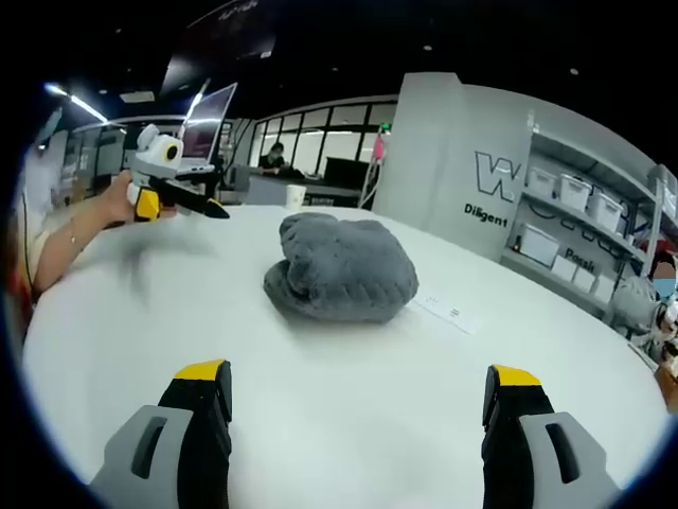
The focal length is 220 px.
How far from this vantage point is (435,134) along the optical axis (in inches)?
86.98

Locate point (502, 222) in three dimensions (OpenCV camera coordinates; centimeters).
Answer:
(163.7, -45.4, 199.6)

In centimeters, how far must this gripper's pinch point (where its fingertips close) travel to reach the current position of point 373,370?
7.6

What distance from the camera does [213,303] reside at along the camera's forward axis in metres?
0.218

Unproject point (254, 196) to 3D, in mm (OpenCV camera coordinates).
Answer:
(-1262, -881, 2643)

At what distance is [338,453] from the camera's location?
108mm

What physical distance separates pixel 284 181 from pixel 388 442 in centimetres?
242.3

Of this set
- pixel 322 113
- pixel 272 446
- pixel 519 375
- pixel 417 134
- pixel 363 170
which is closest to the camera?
pixel 519 375

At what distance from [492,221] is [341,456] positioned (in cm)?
257.2

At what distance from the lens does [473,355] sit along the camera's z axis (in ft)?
0.746

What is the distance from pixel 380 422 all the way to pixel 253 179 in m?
3.070

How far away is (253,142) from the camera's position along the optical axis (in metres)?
5.406

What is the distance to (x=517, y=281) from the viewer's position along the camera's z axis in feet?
1.970

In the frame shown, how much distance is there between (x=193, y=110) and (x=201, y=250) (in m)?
0.654

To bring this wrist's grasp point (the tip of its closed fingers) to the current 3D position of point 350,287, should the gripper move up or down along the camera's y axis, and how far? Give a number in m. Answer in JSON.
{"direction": "up", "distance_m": 0.034}

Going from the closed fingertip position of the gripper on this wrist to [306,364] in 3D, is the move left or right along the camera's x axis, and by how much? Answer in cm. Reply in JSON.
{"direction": "left", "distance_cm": 5.0}

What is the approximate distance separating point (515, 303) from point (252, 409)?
0.531 meters

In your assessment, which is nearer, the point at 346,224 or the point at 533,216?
the point at 346,224

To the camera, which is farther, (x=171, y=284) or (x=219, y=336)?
(x=171, y=284)

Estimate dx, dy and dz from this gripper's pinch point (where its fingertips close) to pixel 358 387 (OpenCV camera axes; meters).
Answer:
(-0.005, 0.048, 0.040)

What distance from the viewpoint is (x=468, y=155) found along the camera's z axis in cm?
208.2

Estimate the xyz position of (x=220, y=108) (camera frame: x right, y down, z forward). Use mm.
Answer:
(-354, -422, 420)

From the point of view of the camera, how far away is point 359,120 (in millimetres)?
3510

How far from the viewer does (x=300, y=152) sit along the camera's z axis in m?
4.567

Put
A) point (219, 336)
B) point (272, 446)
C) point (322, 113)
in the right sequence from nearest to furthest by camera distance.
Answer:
point (272, 446) < point (219, 336) < point (322, 113)

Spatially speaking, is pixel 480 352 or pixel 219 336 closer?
pixel 219 336

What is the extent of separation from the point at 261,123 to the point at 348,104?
131.53 inches
